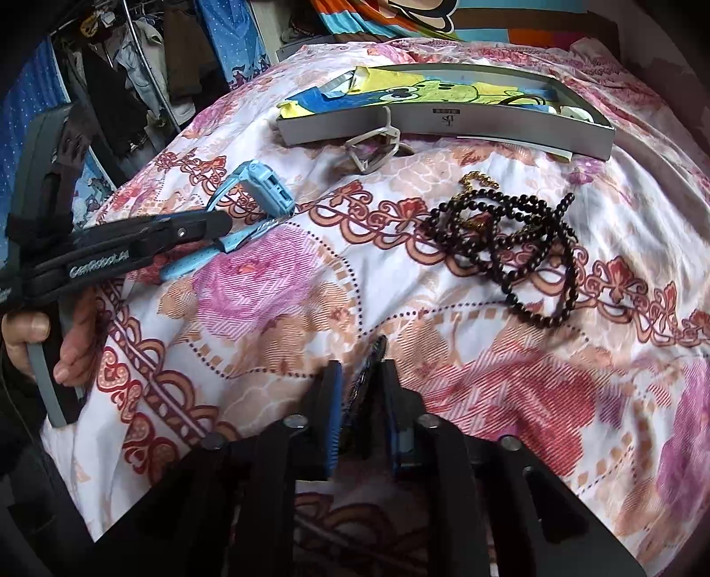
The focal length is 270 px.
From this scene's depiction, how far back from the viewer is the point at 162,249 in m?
0.118

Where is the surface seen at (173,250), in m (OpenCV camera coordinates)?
(-0.139, -0.037, 0.172)

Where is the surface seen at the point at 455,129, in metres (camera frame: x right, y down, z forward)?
(0.087, -0.149, 0.194)

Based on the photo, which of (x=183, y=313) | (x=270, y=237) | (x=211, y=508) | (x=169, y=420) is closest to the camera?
(x=211, y=508)

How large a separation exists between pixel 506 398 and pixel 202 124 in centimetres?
65.9

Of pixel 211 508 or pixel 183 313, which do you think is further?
pixel 183 313

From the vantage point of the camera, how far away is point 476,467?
64 millimetres

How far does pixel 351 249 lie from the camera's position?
0.527 ft

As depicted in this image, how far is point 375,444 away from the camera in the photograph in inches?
3.63

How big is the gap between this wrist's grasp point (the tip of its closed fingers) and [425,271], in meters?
0.063

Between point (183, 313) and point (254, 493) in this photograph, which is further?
point (183, 313)

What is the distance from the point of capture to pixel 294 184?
24.2 centimetres

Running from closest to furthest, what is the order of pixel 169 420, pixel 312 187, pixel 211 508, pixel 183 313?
pixel 211 508, pixel 169 420, pixel 183 313, pixel 312 187

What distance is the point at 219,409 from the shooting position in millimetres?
106

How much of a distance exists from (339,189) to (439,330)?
126 millimetres

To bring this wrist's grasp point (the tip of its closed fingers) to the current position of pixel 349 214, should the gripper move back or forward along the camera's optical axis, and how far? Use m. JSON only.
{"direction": "forward", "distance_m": 0.042}

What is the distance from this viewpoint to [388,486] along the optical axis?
0.074 m

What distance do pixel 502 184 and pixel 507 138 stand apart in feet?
0.234

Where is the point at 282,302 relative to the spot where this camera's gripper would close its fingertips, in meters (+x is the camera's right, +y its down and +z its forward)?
(-0.042, -0.034, 0.017)

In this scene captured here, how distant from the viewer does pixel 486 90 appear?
269mm

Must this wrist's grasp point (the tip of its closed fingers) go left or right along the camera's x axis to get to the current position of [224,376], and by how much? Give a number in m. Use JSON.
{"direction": "left", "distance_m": 0.067}

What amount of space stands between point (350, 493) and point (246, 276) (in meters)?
0.129

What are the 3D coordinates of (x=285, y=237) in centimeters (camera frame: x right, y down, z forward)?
(-4.5, -3.9, 16.5)

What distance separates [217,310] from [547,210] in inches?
7.80

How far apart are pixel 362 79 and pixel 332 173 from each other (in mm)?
274

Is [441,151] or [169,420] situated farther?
[441,151]

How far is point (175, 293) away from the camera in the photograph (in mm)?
149
